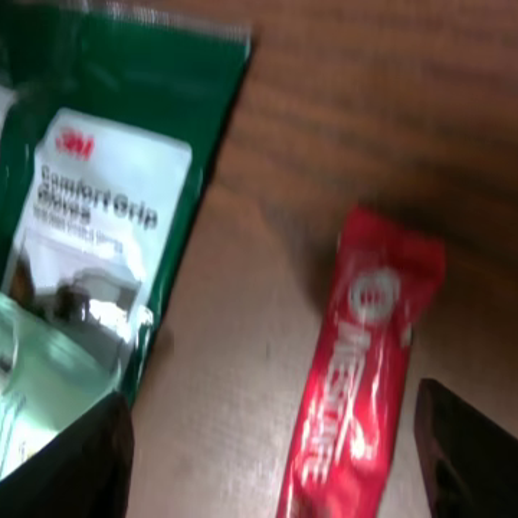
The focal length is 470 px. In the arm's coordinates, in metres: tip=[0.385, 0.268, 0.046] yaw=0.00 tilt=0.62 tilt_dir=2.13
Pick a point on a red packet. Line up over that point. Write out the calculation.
Red packet: at (389, 272)
Where the gripper would land: (312, 390)
Offset right in the image ≈ 0.022 m
Offset up in the image ≈ 0.033 m
Image right, in the arm's axes = (cos(yaw), sin(yaw)) = (cos(0.00), sin(0.00)) = (1.000, 0.000)
Image up, in the arm's axes = (-sin(yaw), cos(yaw)) = (0.000, 1.000)
Move = offset right × image right + offset up × image up = 0.022 × (1.000, 0.000) + 0.033 × (0.000, 1.000) = (0.022, 0.033) m
Goal = tip + move = (0.385, 0.268) + (0.022, 0.033) = (0.407, 0.301) m
Distance to move = √(0.022² + 0.033²) = 0.040 m
Already lined up (within 0.02 m)? 0.040 ≥ 0.02, so no
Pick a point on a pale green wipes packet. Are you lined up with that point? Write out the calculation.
Pale green wipes packet: at (9, 380)
Where the gripper would land: (312, 390)
Offset right in the image ≈ -0.090 m
Offset up in the image ≈ 0.000 m
Image right, in the arm's axes = (cos(yaw), sin(yaw)) = (cos(0.00), sin(0.00)) = (1.000, 0.000)
Image up, in the arm's axes = (-sin(yaw), cos(yaw)) = (0.000, 1.000)
Move = offset right × image right + offset up × image up = -0.090 × (1.000, 0.000) + 0.000 × (0.000, 1.000) = (-0.090, 0.000) m
Goal = tip + move = (0.385, 0.268) + (-0.090, 0.000) = (0.295, 0.268) m
Distance to move = √((-0.090)² + 0.000²) = 0.090 m
Lined up (within 0.02 m)? 0.090 ≥ 0.02, so no
